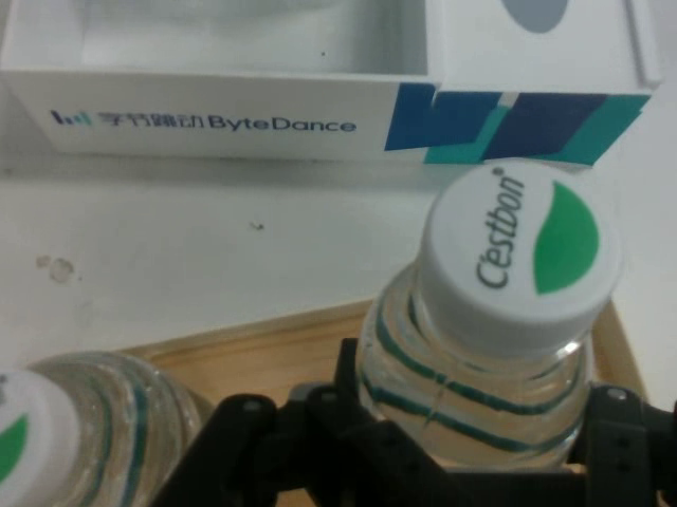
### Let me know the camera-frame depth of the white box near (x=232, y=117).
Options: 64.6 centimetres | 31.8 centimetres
31.8 centimetres

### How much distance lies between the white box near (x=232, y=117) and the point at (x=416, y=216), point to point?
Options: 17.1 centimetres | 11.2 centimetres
11.2 centimetres

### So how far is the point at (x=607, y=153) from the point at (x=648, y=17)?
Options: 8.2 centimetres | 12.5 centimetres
8.2 centimetres

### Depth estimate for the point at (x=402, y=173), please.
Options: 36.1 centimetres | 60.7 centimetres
36.1 centimetres

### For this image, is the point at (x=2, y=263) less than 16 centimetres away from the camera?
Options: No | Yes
No

